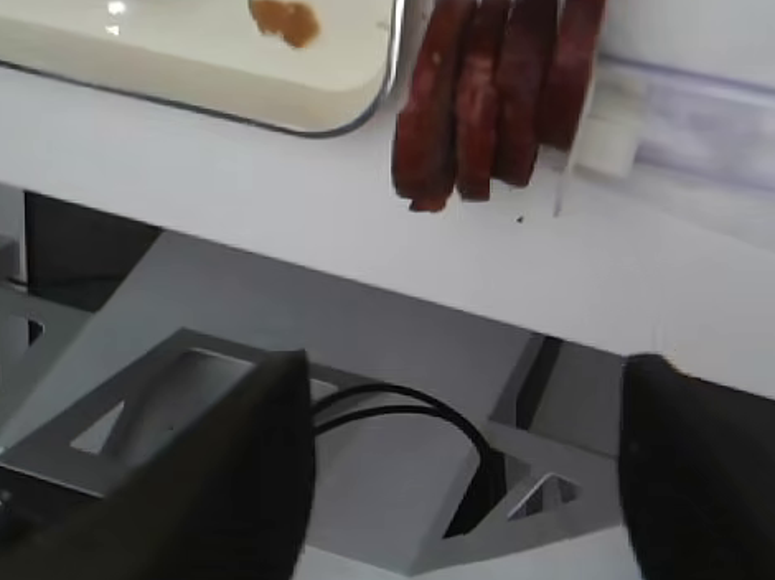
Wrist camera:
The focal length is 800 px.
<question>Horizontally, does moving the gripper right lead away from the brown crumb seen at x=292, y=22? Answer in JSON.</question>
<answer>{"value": true}</answer>
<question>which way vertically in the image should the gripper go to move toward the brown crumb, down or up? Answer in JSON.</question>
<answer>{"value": "up"}</answer>
